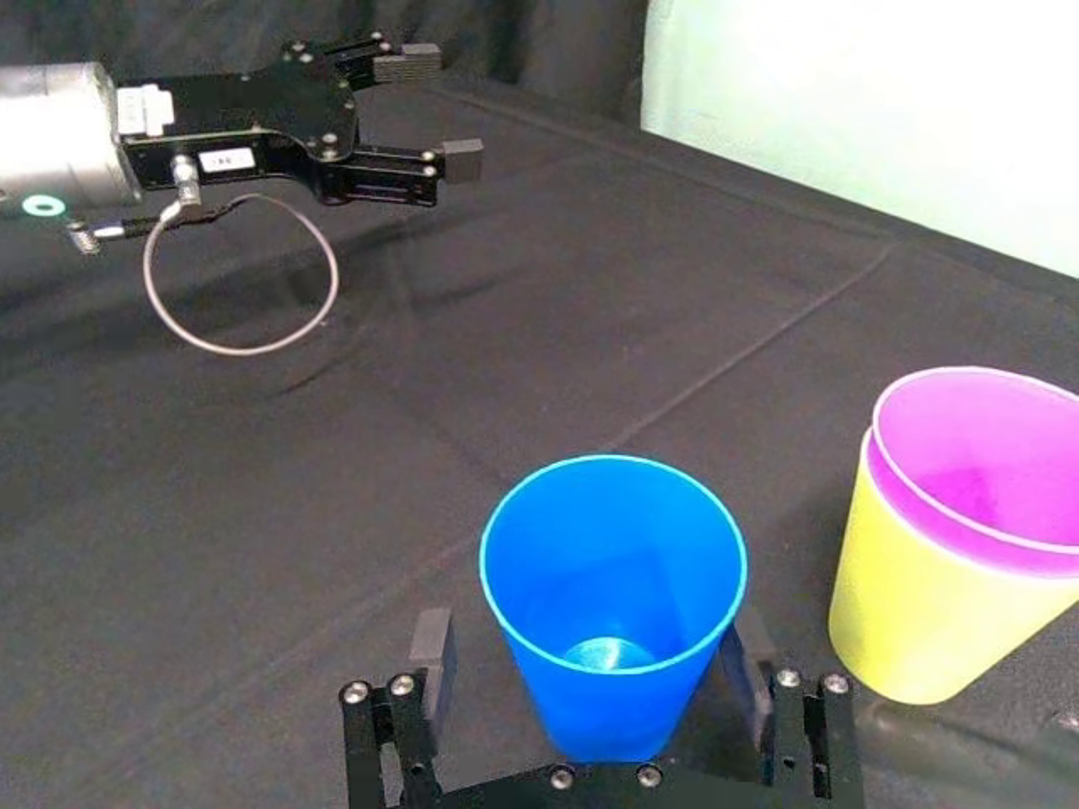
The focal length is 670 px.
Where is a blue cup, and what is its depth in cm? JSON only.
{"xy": [612, 560], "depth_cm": 20.6}
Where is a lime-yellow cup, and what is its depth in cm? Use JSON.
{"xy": [928, 614], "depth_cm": 17.1}
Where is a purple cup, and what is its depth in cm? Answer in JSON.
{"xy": [971, 450], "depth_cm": 19.7}
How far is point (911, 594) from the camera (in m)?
0.170
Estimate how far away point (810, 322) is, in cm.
36.6
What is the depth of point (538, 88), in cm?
83.7
